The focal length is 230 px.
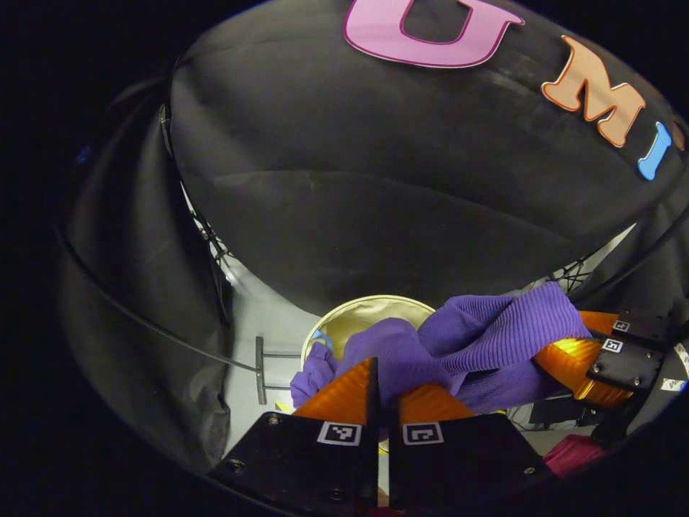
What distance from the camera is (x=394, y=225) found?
0.463 m

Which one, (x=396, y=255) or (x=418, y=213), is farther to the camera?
(x=396, y=255)

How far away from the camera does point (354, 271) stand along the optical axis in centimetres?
59.1

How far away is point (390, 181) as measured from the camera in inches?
15.15

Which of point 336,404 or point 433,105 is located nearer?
point 336,404

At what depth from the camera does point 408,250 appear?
0.523 m

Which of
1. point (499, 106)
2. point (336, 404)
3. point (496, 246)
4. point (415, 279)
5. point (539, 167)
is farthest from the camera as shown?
point (415, 279)

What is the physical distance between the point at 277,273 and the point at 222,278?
7.18 inches

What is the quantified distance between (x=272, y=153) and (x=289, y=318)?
555mm

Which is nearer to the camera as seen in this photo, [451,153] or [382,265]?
[451,153]

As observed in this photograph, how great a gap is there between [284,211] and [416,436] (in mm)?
453

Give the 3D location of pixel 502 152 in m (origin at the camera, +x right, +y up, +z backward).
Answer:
(0.289, 0.238, -0.319)

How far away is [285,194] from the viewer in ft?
1.360

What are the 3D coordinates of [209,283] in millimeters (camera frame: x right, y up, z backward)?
(-360, -72, -528)

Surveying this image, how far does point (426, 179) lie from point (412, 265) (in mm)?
261

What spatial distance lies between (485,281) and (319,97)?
2.281ft

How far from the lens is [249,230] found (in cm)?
49.7

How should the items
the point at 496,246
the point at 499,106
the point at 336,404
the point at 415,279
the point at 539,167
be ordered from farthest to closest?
1. the point at 415,279
2. the point at 496,246
3. the point at 539,167
4. the point at 499,106
5. the point at 336,404

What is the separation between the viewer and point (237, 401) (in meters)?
0.532

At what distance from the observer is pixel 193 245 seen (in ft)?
1.574

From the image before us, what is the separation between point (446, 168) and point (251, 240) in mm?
463

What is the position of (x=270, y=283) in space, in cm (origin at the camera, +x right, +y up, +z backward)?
(-22.9, -8.6, -67.4)

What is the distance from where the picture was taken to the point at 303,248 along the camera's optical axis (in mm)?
532
